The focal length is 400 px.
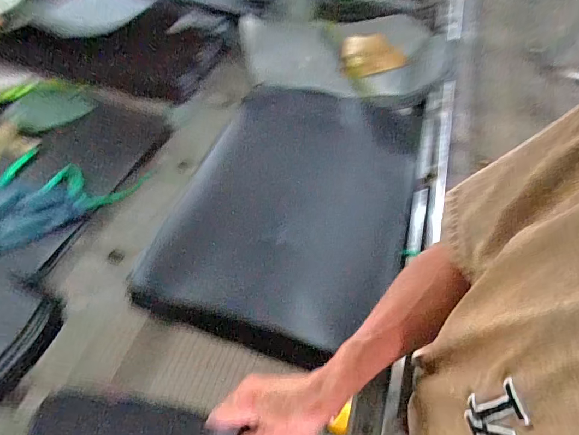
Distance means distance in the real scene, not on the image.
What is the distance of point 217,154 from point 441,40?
702 mm

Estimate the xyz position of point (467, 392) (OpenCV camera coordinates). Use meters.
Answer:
(0.135, 0.132, 0.299)

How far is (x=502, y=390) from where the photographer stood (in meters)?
0.259

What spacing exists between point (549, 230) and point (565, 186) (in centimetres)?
3.5

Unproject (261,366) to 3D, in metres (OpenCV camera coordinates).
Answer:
(-0.037, 0.198, 0.527)

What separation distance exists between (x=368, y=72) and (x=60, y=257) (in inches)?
28.04

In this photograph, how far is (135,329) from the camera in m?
0.580

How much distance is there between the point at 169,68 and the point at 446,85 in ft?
1.913

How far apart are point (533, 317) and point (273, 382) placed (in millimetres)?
233

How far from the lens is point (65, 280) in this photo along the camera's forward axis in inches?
22.93

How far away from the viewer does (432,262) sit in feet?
1.309

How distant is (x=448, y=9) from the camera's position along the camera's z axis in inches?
40.84

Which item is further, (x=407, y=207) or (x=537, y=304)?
(x=407, y=207)

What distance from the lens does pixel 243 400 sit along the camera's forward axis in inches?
14.27

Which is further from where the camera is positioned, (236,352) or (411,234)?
(411,234)

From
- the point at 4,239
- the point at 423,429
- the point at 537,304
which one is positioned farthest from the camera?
the point at 4,239

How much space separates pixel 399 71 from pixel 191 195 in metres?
0.592

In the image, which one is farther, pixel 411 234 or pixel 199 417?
pixel 411 234

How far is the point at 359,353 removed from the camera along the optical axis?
1.206 feet

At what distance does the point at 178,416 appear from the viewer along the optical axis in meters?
0.468

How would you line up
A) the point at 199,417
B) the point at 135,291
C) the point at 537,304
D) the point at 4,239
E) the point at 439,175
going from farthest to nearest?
1. the point at 439,175
2. the point at 4,239
3. the point at 135,291
4. the point at 199,417
5. the point at 537,304

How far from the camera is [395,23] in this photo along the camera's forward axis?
0.983 m

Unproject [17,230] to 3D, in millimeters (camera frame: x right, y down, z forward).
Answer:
(-413, 20, 601)
